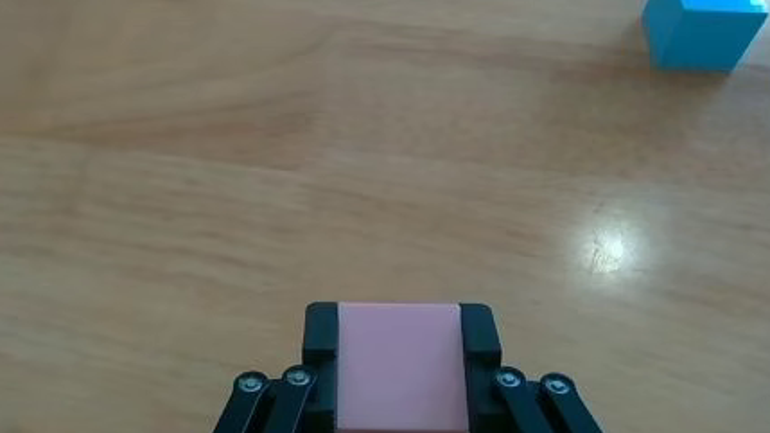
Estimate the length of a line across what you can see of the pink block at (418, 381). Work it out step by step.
Real span ~ 2.8 cm
Edge pixels: (338, 381), (463, 381)
Span in the image = 463 - 338 = 125 px
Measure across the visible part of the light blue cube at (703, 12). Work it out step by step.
Real span ~ 4.3 cm
Edge pixels: (645, 9), (765, 16)
Span in the image = sqrt((765 - 645)**2 + (16 - 9)**2) = 120 px
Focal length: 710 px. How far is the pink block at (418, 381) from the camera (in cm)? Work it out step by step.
Distance = focal length * real span / span in the image = 710 * 2.8 / 125 = 15.9 cm
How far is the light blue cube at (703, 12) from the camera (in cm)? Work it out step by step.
Distance = focal length * real span / span in the image = 710 * 4.3 / 120 = 25.4 cm
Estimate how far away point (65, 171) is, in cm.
24.2
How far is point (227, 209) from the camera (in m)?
0.233
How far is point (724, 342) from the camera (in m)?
0.206
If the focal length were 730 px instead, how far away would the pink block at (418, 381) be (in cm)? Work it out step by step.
Distance = focal length * real span / span in the image = 730 * 2.8 / 125 = 16.4 cm
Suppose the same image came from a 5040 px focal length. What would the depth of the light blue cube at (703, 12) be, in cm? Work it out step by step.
Distance = focal length * real span / span in the image = 5040 * 4.3 / 120 = 180.6 cm
